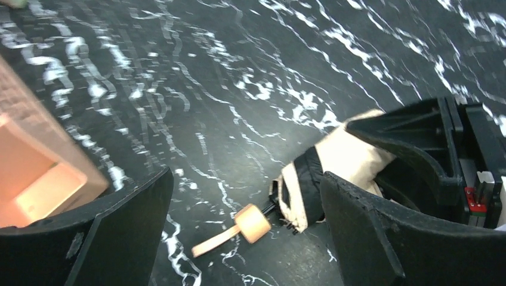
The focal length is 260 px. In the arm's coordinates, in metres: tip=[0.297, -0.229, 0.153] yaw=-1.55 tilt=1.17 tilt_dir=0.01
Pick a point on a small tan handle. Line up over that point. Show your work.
Small tan handle: pixel (216, 241)
Where the gripper would land: (242, 197)
Offset right in the picture ≈ -0.024 m
Offset up in the picture ≈ -0.044 m
Picture right, in the arm's axes = (cos(yaw), sin(yaw)) = (cos(-1.55), sin(-1.55)) = (0.021, -1.000)
Picture up, in the arm's axes = (-sin(yaw), cos(yaw)) = (1.000, 0.021)
Move = offset right × picture right + offset up × picture up = -0.024 × (0.021, -1.000) + (-0.044) × (1.000, 0.021) = (-0.045, 0.023) m
Target = tip + move = (0.297, -0.229) + (-0.045, 0.023) = (0.252, -0.206) m
Distance to move = √((-0.045)² + 0.023²) = 0.051 m
Lined up before the move (within 0.02 m)? 0.051 ≥ 0.02, so no
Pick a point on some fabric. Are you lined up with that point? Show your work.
Fabric: pixel (341, 155)
Where the gripper would land: (242, 197)
Offset right in the picture ≈ 0.090 m
Offset up in the picture ≈ 0.032 m
Picture right, in the arm's axes = (cos(yaw), sin(yaw)) = (cos(-1.55), sin(-1.55)) = (0.021, -1.000)
Picture up, in the arm's axes = (-sin(yaw), cos(yaw)) = (1.000, 0.021)
Move = offset right × picture right + offset up × picture up = 0.090 × (0.021, -1.000) + 0.032 × (1.000, 0.021) = (0.034, -0.089) m
Target = tip + move = (0.297, -0.229) + (0.034, -0.089) = (0.331, -0.318) m
Distance to move = √(0.034² + (-0.089)²) = 0.095 m
Lined up (within 0.02 m)? 0.095 ≥ 0.02, so no
